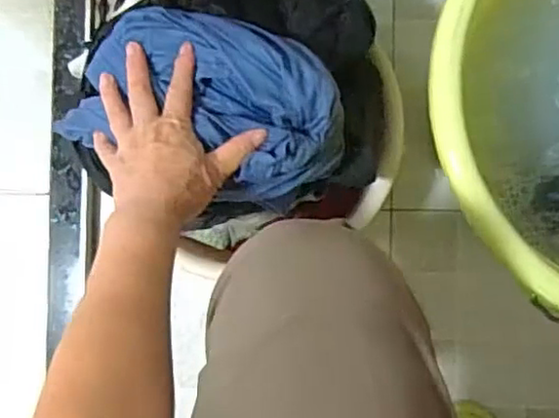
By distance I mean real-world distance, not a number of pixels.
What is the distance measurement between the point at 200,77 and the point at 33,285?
530 millimetres

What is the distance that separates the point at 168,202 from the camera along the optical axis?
462 millimetres

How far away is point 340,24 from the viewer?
2.025ft

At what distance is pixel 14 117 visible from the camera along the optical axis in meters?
0.90

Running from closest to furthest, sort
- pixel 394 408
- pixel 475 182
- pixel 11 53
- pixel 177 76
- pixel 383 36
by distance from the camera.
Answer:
pixel 394 408 → pixel 475 182 → pixel 177 76 → pixel 383 36 → pixel 11 53

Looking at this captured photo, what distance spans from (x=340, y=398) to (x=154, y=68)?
0.33 metres

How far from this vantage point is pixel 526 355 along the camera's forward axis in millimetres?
776

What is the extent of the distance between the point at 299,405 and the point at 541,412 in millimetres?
549

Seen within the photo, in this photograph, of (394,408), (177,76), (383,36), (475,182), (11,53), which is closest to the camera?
(394,408)

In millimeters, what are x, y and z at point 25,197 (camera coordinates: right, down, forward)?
(-361, -17, 919)

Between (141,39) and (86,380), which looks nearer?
(86,380)

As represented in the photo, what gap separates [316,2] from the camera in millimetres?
622

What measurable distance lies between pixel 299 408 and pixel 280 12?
39.3 cm

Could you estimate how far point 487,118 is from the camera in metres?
0.59

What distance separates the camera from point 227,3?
0.58m

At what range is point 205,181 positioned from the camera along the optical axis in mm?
501

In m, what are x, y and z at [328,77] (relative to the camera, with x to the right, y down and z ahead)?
(0.039, -0.107, 0.531)

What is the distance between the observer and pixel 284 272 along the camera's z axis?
1.056 ft

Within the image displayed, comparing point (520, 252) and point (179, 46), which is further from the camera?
point (179, 46)

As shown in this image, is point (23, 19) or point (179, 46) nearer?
point (179, 46)

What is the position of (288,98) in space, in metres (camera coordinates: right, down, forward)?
(0.007, -0.089, 0.523)

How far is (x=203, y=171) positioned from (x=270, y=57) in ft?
0.36

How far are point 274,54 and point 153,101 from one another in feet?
0.35
